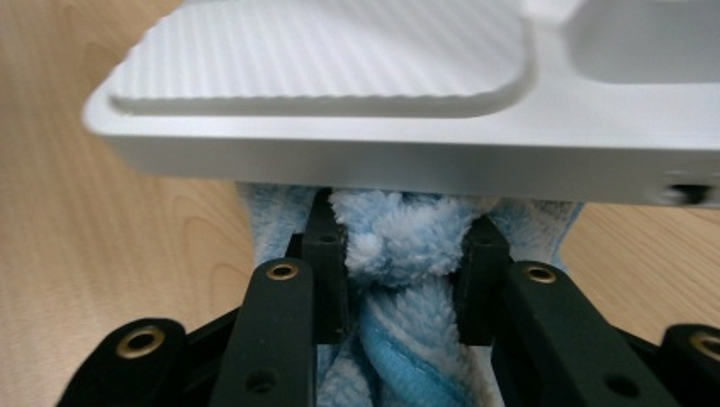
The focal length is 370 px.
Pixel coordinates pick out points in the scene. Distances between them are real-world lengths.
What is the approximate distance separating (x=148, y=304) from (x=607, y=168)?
0.523ft

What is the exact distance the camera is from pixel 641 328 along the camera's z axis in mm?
157

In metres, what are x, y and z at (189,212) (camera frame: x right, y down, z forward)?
(-0.080, 0.005, 0.174)

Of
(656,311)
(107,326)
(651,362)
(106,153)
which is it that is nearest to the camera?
(651,362)

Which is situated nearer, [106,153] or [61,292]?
[61,292]

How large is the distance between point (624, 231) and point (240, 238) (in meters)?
0.190

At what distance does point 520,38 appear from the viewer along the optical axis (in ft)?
0.229

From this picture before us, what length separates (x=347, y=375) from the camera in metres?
0.085

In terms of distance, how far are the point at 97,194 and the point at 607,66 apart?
0.674 ft

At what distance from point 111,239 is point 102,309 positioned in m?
0.033

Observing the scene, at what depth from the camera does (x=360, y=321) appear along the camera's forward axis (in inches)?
3.38

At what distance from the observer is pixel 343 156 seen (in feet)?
0.239

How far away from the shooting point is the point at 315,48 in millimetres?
77

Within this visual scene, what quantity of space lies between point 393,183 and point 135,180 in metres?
0.158

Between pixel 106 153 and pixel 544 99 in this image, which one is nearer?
pixel 544 99

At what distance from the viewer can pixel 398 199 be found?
82mm

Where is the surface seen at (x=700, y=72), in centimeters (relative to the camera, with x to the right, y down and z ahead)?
(6.6, -2.6, 7.1)

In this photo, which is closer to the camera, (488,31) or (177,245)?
(488,31)

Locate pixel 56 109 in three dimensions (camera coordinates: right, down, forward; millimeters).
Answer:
(-172, -53, 208)

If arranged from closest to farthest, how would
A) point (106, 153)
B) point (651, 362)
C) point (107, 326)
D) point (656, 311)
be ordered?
point (651, 362) → point (107, 326) → point (656, 311) → point (106, 153)

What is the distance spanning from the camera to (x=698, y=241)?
0.187 m

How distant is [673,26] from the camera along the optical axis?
71 mm

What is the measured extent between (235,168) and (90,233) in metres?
0.126
